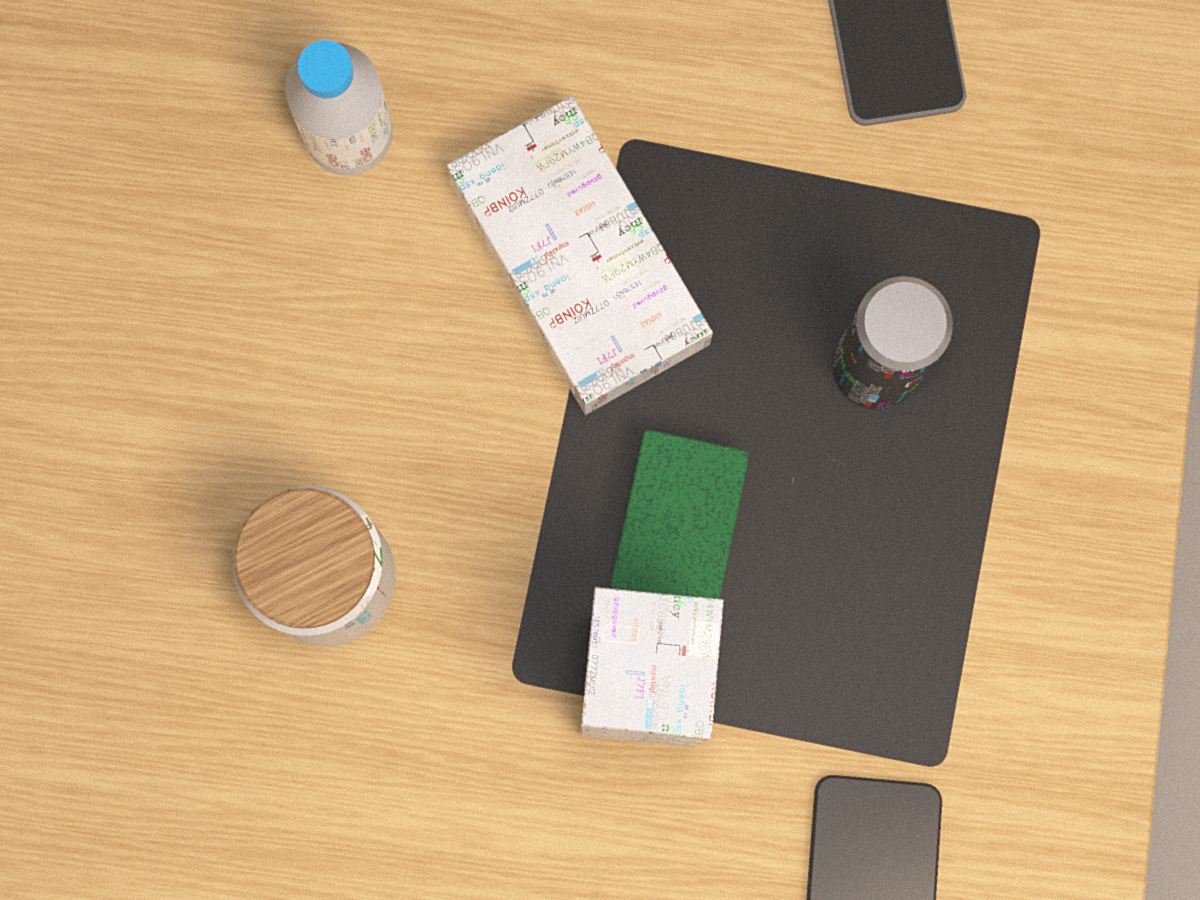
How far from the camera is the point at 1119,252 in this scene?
1.40 metres

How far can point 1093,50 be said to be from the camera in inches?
55.87

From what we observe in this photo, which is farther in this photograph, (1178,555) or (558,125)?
(1178,555)

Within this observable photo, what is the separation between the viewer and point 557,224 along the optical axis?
1.36 meters

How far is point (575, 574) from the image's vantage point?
1.37 meters

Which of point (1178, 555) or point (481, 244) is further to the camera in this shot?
point (1178, 555)

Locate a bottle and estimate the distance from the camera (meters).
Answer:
(339, 107), 1.301 meters

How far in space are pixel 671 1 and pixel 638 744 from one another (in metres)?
0.46

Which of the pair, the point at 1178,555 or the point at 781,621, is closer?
the point at 781,621

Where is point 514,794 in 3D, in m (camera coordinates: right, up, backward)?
(-0.050, -0.203, -1.348)

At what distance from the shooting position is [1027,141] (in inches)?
55.52

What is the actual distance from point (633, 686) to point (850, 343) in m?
0.25

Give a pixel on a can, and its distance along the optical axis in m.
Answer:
(892, 342), 1.253 m

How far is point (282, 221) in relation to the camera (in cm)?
140.0

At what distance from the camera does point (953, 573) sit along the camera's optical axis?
4.490 feet

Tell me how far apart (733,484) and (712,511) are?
2.0cm

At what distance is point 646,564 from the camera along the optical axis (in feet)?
4.38

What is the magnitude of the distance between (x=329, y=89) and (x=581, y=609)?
33.9 cm

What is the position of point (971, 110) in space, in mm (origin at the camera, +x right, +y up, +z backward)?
(229, 209, -1413)
